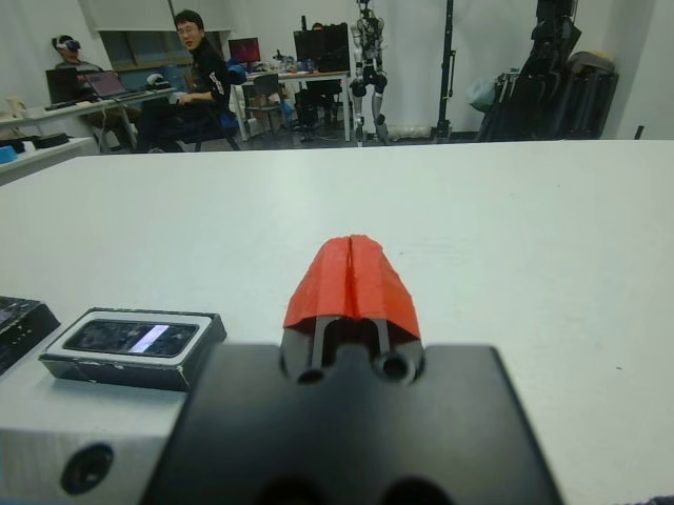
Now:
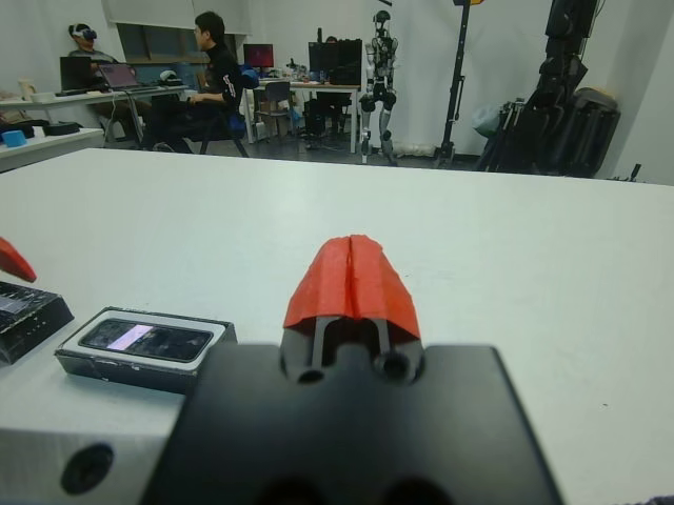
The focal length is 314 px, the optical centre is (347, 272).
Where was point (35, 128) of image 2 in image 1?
[25, 143]
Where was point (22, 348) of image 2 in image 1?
[10, 358]
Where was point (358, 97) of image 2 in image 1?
[348, 82]
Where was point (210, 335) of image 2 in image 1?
[195, 328]
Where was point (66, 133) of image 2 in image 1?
[56, 144]
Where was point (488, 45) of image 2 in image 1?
[477, 17]
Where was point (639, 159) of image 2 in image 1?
[642, 120]
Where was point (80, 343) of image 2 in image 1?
[64, 346]
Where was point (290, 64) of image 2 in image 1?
[276, 56]
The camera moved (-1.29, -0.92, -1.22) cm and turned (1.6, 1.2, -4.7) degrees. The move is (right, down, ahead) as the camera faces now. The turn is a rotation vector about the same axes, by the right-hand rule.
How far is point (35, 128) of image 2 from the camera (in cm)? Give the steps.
In image 1: (25, 143)
Lens distortion: too large to triangulate
Estimated depth ≈ 99.7 cm
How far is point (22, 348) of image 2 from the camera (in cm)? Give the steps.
In image 1: (10, 358)
Lens distortion: too large to triangulate
Estimated depth ≈ 22.1 cm
